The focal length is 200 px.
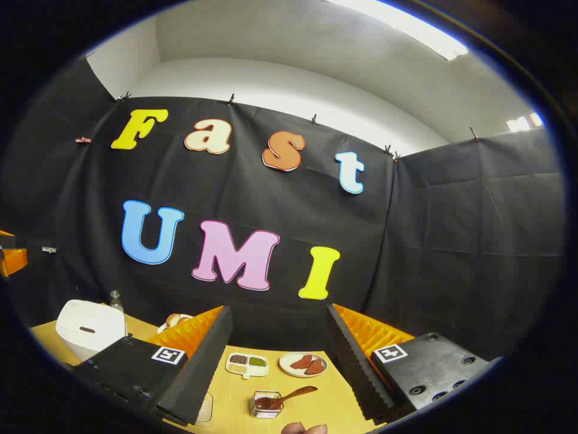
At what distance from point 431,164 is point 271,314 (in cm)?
128.8

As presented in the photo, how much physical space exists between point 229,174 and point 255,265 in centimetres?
50.1

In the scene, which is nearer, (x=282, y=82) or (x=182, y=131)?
(x=182, y=131)

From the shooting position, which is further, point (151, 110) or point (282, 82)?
point (282, 82)

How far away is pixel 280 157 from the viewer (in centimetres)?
96.5

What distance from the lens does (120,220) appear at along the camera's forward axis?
68.1cm

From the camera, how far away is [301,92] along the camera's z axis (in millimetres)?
1324

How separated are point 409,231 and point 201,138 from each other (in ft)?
4.10

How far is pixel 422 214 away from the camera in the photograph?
87.3 cm

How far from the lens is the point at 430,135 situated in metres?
1.63

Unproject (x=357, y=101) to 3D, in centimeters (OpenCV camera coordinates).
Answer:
(68.9, -127.4, 147.9)

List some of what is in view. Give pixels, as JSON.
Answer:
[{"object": "small clear square container", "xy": [265, 405]}, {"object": "wooden spoon", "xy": [292, 395]}]

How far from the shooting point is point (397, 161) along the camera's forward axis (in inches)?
45.23

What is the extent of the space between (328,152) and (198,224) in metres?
0.83

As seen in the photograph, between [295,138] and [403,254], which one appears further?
[295,138]

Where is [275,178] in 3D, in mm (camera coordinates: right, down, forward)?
(-66, -220, 948)

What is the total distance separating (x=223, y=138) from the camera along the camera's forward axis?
0.90 meters

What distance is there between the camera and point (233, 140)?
91.5 centimetres
